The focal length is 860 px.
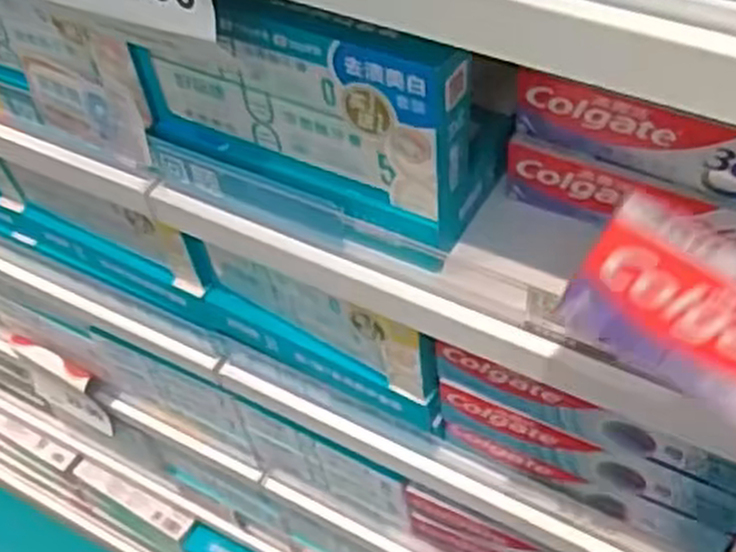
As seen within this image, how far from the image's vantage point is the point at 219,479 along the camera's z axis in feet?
3.69

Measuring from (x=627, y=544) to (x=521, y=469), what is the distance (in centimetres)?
9.7

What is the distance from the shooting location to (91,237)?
0.79 m

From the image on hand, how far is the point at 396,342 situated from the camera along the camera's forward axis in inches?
24.22

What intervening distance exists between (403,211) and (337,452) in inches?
14.60

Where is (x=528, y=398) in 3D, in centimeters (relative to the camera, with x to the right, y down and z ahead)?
(11.0, 8.4, 58.8)

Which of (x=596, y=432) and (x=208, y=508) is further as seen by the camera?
(x=208, y=508)

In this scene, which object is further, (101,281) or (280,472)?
(280,472)

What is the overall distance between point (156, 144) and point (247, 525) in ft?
2.37

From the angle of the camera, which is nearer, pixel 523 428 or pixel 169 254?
pixel 523 428

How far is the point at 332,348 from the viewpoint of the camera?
2.229ft

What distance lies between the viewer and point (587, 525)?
0.66 meters

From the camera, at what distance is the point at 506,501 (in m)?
0.72

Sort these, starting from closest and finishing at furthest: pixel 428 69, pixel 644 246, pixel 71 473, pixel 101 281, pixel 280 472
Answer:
pixel 644 246
pixel 428 69
pixel 101 281
pixel 280 472
pixel 71 473

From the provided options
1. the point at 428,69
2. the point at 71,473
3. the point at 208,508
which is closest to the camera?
the point at 428,69

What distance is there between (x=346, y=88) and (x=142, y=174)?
21.4cm

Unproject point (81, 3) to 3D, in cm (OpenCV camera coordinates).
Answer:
(-15.3, -14.6, 47.0)

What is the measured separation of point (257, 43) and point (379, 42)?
87 mm

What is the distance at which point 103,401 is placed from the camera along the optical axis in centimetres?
105.9

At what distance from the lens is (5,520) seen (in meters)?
1.61

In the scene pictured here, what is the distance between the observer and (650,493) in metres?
0.59

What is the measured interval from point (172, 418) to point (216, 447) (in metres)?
0.06

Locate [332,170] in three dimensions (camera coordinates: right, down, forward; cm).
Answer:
(-2.2, -6.6, 54.5)
